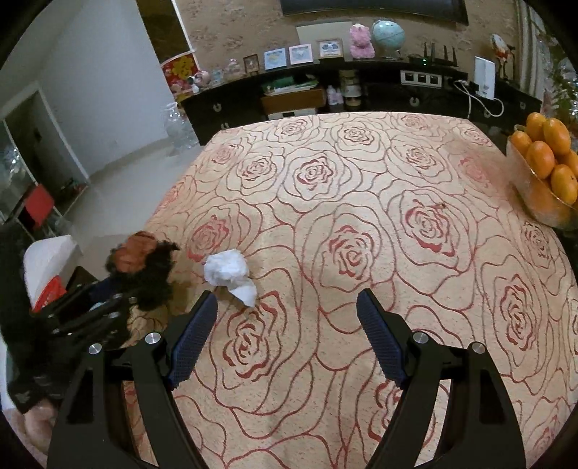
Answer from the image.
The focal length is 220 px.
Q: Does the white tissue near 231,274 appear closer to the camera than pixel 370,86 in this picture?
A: yes
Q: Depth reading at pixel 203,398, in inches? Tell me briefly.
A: 5.6 inches, roughly.
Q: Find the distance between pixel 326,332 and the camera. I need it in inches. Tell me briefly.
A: 6.5 inches or so.
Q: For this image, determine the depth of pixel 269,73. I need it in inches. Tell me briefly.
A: 37.3 inches.
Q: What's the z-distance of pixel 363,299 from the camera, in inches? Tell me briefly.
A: Somewhere near 4.2 inches.
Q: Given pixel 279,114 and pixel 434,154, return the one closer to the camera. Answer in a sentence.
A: Pretty sure it's pixel 434,154.
